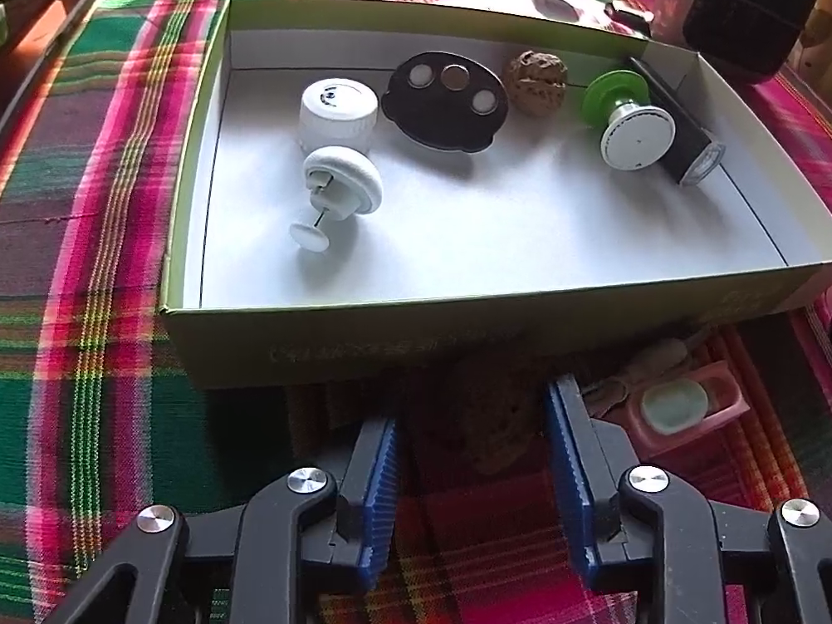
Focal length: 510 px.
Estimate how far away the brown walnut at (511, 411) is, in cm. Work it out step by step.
Actual size ≈ 2.6 cm
Opposite edges: (488, 350), (526, 451)
Size in the image = √((526 − 488)² + (451 − 350)²) = 108 px
Depth = focal length × actual size / size in the image = 510 × 2.6 / 108 = 12.3 cm
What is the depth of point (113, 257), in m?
0.13
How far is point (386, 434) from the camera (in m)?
0.10
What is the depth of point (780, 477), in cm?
13.9
